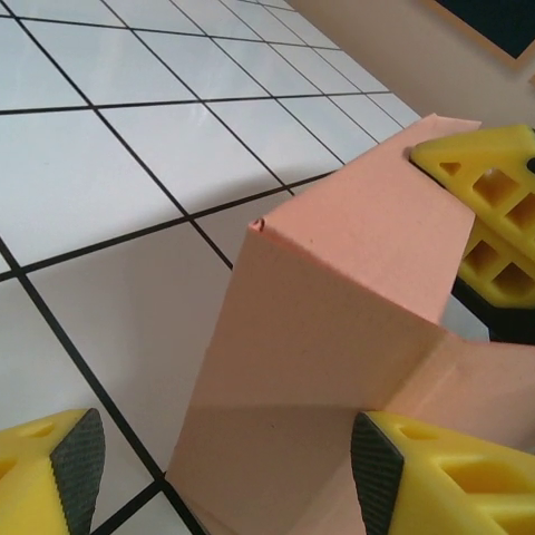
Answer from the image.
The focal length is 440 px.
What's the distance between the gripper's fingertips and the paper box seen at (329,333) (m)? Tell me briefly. Measured from the fingertips, the paper box seen at (329,333) is 0.030 m away.
